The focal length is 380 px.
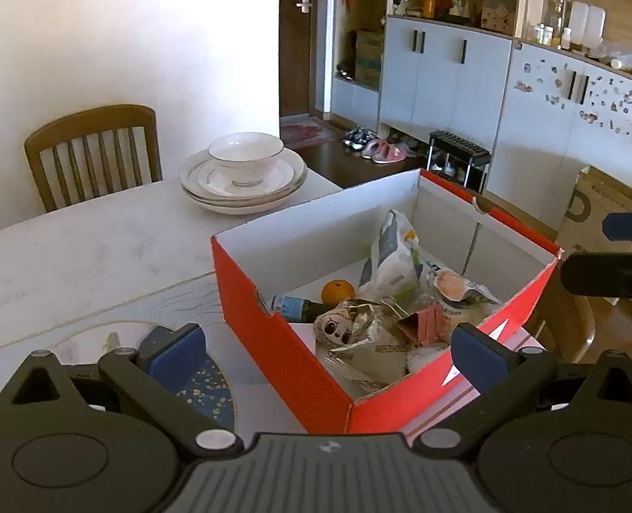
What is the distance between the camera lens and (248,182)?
22.22 inches

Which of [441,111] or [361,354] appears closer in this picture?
[361,354]

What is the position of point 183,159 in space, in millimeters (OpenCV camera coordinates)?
(-480, -344, 1291)

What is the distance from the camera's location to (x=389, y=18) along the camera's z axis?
2.182 meters

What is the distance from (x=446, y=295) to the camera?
359 mm

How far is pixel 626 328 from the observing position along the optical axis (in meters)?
1.309

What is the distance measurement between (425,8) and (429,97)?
63.6 centimetres

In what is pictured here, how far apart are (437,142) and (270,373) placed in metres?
2.036

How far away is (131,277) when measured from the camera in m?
0.452

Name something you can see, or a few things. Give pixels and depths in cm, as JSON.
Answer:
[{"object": "small blue-labelled bottle", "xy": [295, 305], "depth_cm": 38.8}, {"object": "red cardboard box", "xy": [277, 345], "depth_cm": 28.1}, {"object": "wooden chair", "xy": [93, 150], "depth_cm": 105.8}, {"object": "white table", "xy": [77, 253], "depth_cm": 48.5}, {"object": "patterned mat", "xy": [210, 401], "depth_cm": 32.5}]

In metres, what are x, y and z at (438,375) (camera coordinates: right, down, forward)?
(0.090, 0.089, 0.264)

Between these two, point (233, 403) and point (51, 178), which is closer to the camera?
point (233, 403)

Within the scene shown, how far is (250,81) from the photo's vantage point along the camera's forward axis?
1.266m

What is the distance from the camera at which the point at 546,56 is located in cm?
142.7

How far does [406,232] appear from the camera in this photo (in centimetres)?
42.4

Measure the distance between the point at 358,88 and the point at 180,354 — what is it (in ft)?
9.805

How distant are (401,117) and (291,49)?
3.817 feet

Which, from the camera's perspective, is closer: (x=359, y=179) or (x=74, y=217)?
(x=74, y=217)
